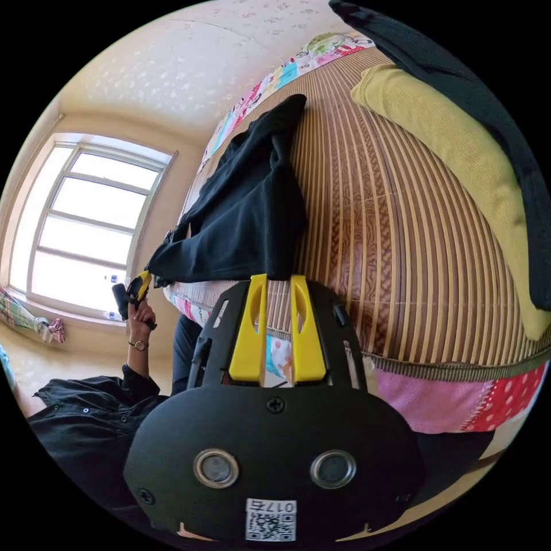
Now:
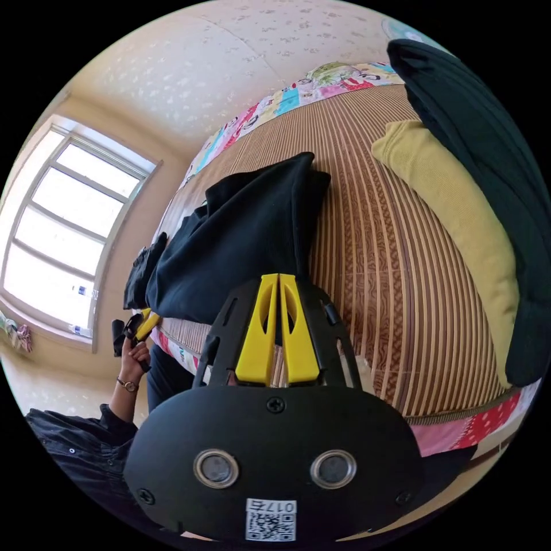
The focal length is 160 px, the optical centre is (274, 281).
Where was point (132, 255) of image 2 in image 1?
[159, 240]
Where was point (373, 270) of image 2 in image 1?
[358, 200]
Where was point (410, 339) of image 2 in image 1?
[401, 264]
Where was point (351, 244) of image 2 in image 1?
[338, 182]
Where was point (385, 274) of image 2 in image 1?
[371, 201]
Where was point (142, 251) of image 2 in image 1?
[168, 234]
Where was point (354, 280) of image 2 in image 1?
[341, 213]
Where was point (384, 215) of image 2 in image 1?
[369, 150]
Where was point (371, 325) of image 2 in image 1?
[358, 253]
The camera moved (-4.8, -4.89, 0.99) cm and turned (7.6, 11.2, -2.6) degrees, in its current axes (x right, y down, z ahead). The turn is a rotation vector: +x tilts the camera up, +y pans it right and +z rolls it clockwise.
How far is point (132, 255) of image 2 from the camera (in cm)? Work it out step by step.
Same point in image 1: (159, 240)
Lens distortion: too large to triangulate
Estimated depth ~ 112.6 cm
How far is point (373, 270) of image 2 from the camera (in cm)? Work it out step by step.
Same point in image 1: (358, 200)
Lens distortion: too large to triangulate
Estimated depth ~ 15.8 cm
